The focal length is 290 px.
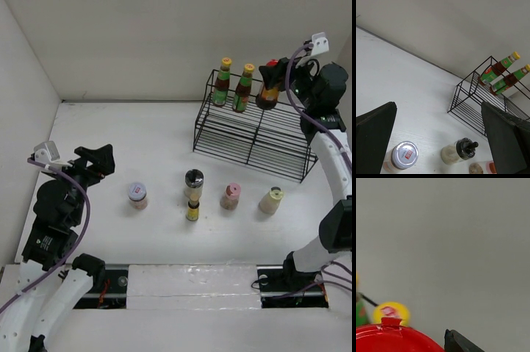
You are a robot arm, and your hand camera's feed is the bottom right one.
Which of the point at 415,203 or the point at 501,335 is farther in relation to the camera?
the point at 501,335

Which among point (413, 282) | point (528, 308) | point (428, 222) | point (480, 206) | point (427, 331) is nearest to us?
point (480, 206)

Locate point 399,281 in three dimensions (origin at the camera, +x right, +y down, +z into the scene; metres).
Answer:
(-0.077, 0.028, 0.508)

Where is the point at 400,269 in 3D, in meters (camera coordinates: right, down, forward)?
(-0.072, 0.007, 0.492)

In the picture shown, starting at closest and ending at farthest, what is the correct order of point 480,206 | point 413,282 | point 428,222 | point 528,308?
point 480,206 < point 428,222 < point 528,308 < point 413,282

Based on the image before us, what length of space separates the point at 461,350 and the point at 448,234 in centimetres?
32.3

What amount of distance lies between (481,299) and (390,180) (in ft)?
0.748

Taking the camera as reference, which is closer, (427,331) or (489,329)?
(489,329)

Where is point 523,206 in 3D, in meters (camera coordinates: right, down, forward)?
(0.094, -0.068, 0.376)

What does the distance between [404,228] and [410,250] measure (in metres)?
0.038

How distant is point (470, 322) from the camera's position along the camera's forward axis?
51.3cm

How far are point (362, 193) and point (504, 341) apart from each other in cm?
34.1

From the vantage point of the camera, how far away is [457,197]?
1.284ft

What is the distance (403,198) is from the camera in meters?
0.413

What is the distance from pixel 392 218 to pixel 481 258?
145 millimetres

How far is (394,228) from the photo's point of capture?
0.447 meters

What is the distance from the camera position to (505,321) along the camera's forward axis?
1.598 ft

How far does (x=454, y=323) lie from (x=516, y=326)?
0.107m

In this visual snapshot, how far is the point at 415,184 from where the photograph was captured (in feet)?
1.305

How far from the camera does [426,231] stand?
0.434m

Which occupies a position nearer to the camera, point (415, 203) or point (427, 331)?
point (415, 203)

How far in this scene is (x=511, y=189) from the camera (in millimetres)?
368

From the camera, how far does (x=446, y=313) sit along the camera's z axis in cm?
51.7
